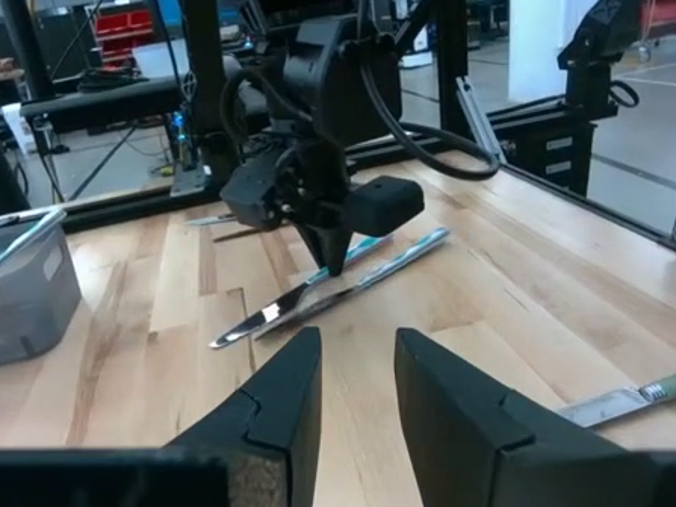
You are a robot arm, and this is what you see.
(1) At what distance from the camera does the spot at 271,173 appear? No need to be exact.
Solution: 39 centimetres from the camera.
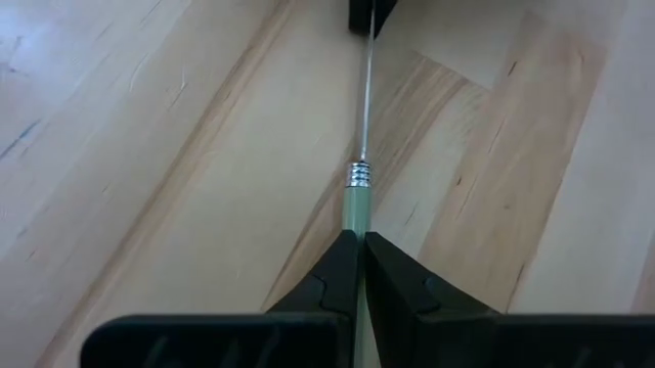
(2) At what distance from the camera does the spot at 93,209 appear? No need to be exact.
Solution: 12 centimetres from the camera.
